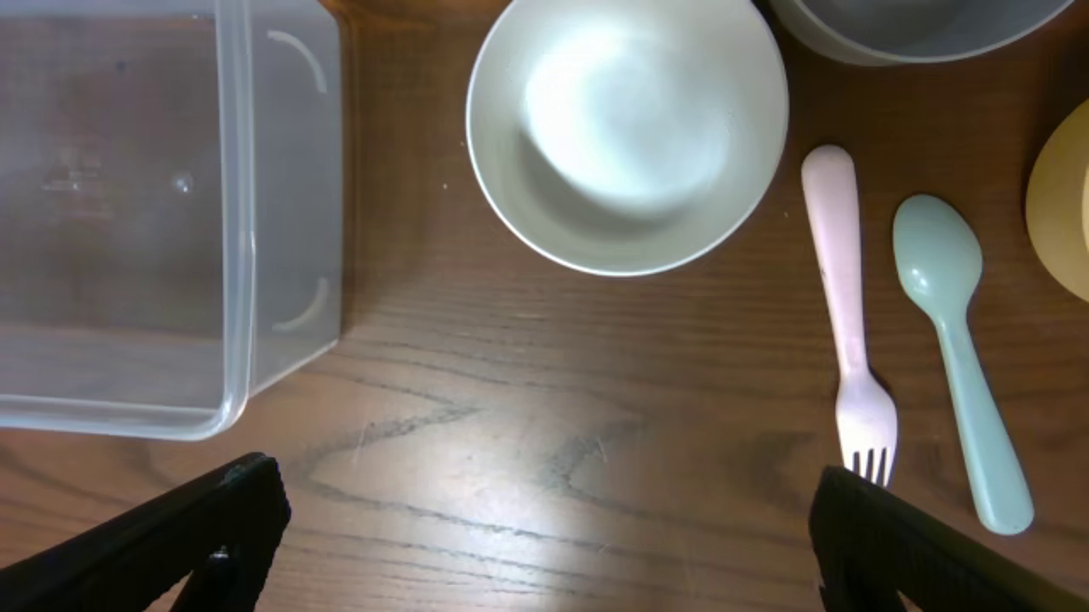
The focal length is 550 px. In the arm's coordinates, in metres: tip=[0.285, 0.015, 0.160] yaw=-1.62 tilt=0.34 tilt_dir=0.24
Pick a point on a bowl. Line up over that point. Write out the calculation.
Bowl: at (628, 126)
Where the gripper would land: (577, 339)
Offset right in the picture ≈ 0.022 m
Offset up in the picture ≈ 0.098 m
Picture right, in the arm's axes = (cos(yaw), sin(yaw)) = (cos(-1.62), sin(-1.62)) = (-0.049, -0.999)
Picture up, in the arm's axes = (-sin(yaw), cos(yaw)) = (0.999, -0.049)
Move = offset right · picture right + offset up · picture up = 0.022 · (-0.049, -0.999) + 0.098 · (0.999, -0.049) = (0.097, -0.027) m
Target = tip + move = (0.285, 0.015) + (0.097, -0.027) = (0.382, -0.012) m
Length of the move = √(0.097² + (-0.027)²) = 0.101 m
Already lined up (within 0.02 m)? 0.101 ≥ 0.02, so no
